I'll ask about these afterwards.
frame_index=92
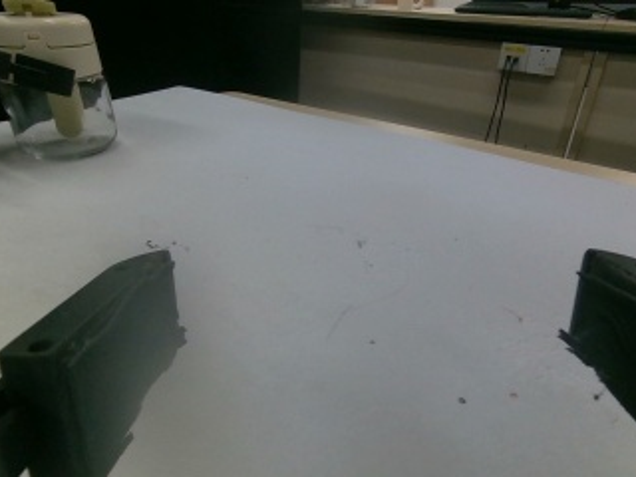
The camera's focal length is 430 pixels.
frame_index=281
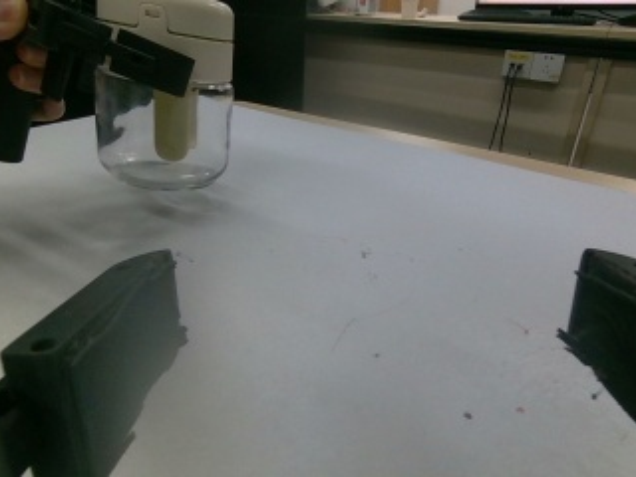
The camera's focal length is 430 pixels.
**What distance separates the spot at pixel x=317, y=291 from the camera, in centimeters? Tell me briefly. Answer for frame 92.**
Its depth is about 23 cm.

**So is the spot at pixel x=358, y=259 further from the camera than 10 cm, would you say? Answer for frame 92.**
Yes

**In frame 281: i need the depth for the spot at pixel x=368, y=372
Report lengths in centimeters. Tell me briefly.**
Its depth is about 19 cm.

